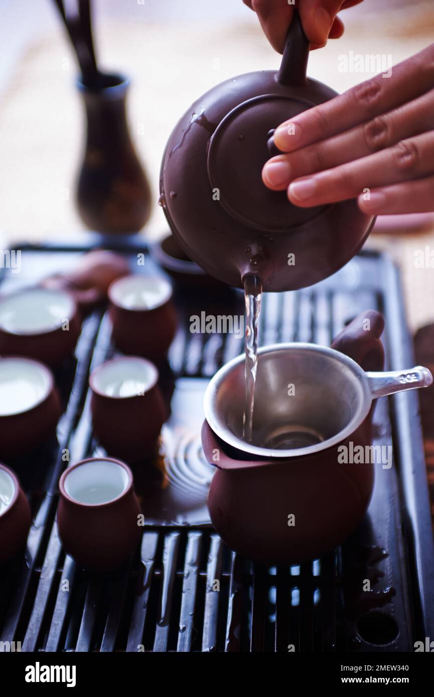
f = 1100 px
- Does the clay teapot at [237, 188] measure less than 60 millimeters from side to side? Reply YES or NO.
- NO
- Does the small clay teacup at [98, 513] measure less than 100 millimeters from side to side? Reply YES or NO.
- YES
- The stainless steel rim at [296, 451] — real length in mm? A rough figure will do.
- 83 millimeters
- From where this photo was taken, how far away is the clay teapot at [237, 188] in mm? A rough figure will do.
- 501 millimeters
- Find the depth of the small clay teacup at [98, 513]. (Unit: mm) A rough figure will do.
- 562 millimeters
